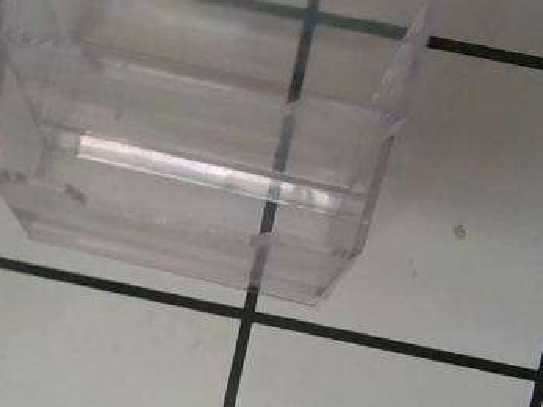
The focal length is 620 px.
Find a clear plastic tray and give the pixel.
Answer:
(197,121)

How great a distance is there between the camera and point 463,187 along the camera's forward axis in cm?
21.2

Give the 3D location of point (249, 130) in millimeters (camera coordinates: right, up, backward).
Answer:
(-8, 24, -208)

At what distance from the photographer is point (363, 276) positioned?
0.682 feet

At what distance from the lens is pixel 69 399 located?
200 mm

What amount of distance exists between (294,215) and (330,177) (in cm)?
1.7

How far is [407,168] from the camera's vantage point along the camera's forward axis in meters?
0.211

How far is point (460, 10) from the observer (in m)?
0.215

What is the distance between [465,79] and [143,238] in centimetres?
11.7

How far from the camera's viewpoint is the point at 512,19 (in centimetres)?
21.5

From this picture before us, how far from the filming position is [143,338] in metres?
0.203

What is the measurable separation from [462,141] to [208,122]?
0.273 ft

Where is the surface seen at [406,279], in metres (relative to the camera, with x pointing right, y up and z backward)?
(0.044, -0.026, -0.209)

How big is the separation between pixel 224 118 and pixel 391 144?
2.19 inches

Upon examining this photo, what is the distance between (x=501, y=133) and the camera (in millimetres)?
213
